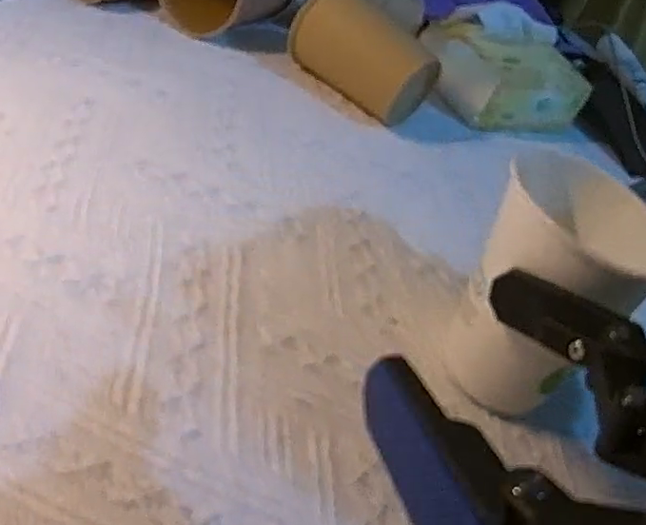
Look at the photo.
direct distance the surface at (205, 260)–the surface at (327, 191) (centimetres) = 9
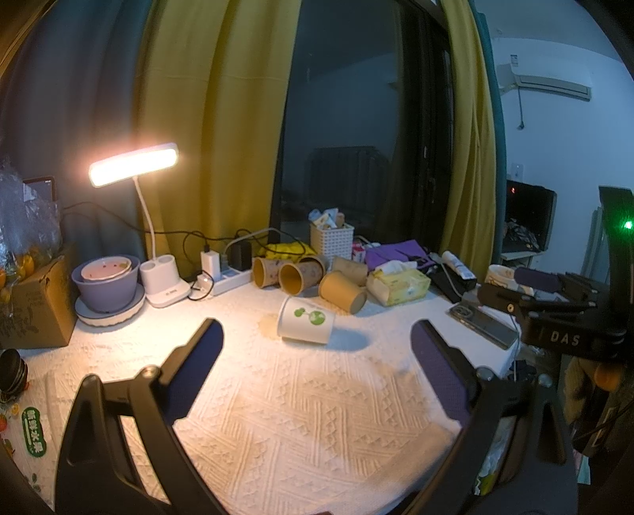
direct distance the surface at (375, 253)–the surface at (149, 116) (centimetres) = 67
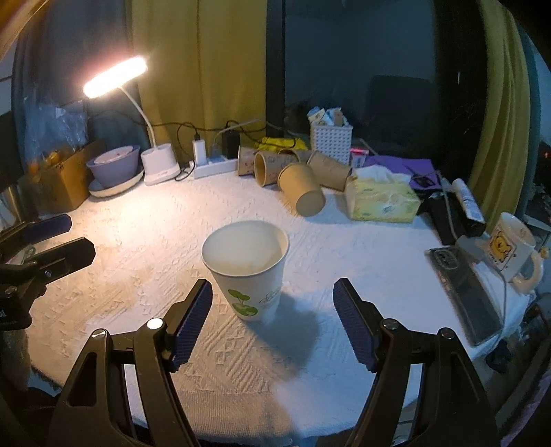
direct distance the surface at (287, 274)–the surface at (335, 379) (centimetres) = 14
